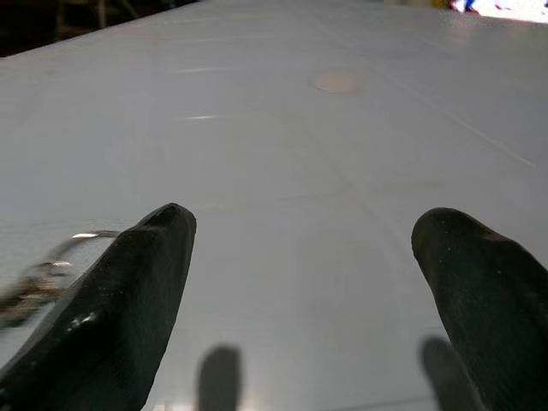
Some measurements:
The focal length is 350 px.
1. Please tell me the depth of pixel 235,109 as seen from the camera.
About 29.0 cm from the camera.
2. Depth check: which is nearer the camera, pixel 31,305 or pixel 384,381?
That would be pixel 384,381.
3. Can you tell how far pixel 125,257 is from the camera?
Maybe 6.8 cm.
